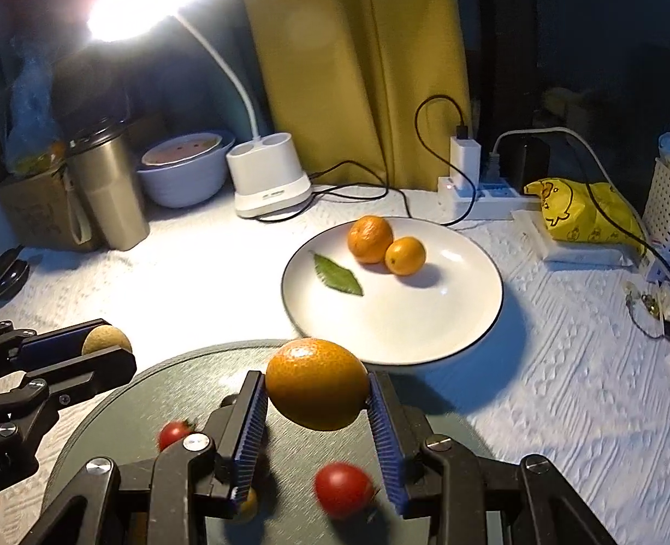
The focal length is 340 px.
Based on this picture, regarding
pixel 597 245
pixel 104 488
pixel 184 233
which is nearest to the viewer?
pixel 104 488

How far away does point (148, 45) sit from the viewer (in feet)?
1.261

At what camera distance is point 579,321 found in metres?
0.235

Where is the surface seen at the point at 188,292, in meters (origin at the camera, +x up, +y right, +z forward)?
(-0.019, -0.143, 0.307)

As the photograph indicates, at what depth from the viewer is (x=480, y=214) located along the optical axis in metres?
0.366

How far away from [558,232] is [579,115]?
0.245 m

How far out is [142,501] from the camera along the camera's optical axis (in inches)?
2.18

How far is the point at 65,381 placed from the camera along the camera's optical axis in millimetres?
98

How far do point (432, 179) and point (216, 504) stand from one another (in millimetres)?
438

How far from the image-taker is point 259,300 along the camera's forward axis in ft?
0.965

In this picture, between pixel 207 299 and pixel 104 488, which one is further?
pixel 207 299

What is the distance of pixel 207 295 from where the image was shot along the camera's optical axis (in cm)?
30.3

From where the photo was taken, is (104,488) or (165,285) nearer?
(104,488)

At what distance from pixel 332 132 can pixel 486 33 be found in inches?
10.19

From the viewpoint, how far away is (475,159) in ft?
1.156

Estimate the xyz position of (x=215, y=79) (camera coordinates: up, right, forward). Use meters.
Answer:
(0.254, -0.150, 0.367)

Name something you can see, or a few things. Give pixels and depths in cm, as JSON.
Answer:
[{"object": "steel tumbler", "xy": [108, 191], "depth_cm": 32.3}, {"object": "cardboard box", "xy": [42, 207], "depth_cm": 34.0}, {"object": "pale bowl", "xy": [184, 163], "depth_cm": 37.5}, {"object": "white plate", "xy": [430, 327], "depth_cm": 24.6}, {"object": "power strip", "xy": [484, 193], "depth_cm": 36.9}, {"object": "green leaf", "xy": [338, 273], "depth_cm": 30.4}]

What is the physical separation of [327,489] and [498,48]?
1.609 feet
